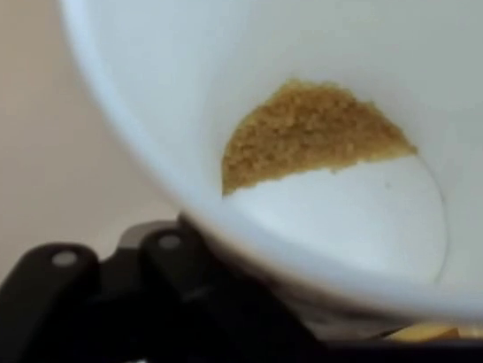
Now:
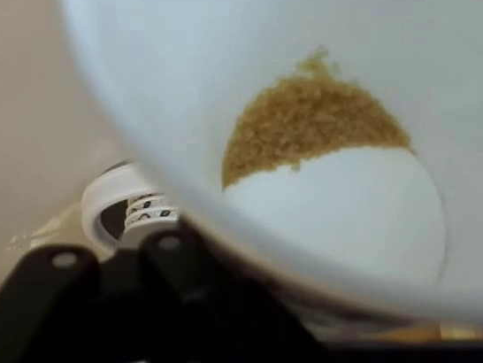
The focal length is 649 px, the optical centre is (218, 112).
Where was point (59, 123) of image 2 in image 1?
[68, 215]
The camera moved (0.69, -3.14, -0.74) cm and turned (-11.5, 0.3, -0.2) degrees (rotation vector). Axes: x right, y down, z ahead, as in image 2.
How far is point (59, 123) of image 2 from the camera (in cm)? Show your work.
Match in image 1: (68, 215)
Lens distortion: small
With the camera's turn undone = (68, 215) rotated by (11.5, -0.3, 0.2) degrees = (66, 83)
Disparity in y = 83 - 123 = -40 px
Pixels from centre = 83 - 112 = -29 px
Depth = (focal length * move down - pixels from centre * move ahead) / disparity = (649 * (-3.14) - (-29) * (-0.74)) / (-40) = (-2037.86 - 21.46) / (-40) = -2059.32 / (-40) = 51.5 cm
